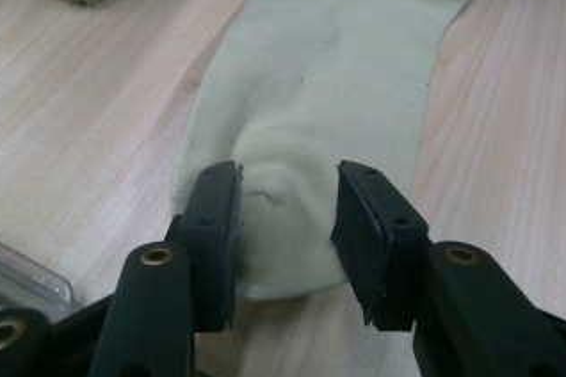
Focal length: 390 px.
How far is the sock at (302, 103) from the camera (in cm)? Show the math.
Actual size ≈ 7.6 cm
Edges: (209, 72), (418, 143)
Size in the image = sqrt((418 - 209)^2 + (143 - 72)^2) = 221 px
Depth = focal length * actual size / size in the image = 390 * 7.6 / 221 = 13.4 cm
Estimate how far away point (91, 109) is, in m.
0.127
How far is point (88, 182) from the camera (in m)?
0.115
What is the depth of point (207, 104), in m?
0.112
